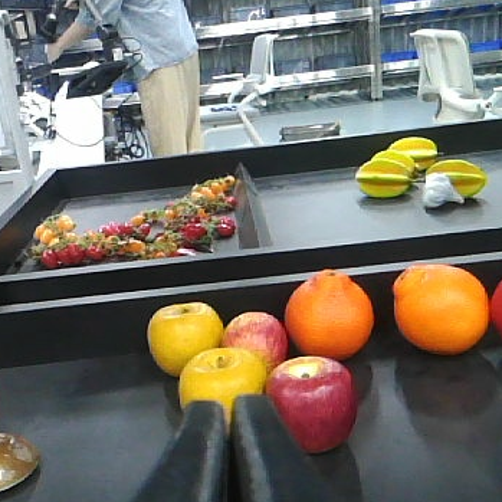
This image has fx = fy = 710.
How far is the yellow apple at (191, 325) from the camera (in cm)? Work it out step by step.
Physical size ≈ 8.1 cm
Edges: (152, 355), (213, 309)
Size in the image = √((213 - 152)² + (355 - 309)²) = 76 px
Distance = focal length · physical size / size in the image = 710 · 8.1 / 76 = 75.7 cm
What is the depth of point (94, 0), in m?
3.020
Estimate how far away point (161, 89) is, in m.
3.270
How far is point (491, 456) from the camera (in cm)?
58.5
